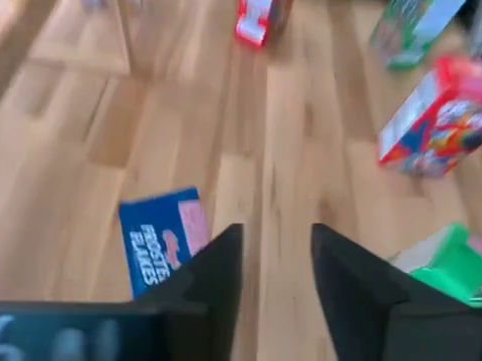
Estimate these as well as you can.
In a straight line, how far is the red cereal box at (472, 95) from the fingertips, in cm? Roughly 24.6 cm
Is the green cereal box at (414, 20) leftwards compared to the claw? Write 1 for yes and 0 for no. 0
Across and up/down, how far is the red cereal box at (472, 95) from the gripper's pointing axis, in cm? 16.9 cm right, 3.3 cm up
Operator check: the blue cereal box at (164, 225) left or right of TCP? Left
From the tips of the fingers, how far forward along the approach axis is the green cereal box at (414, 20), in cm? Roughly 33.5 cm
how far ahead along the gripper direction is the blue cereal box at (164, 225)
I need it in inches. Roughly 1.9 in
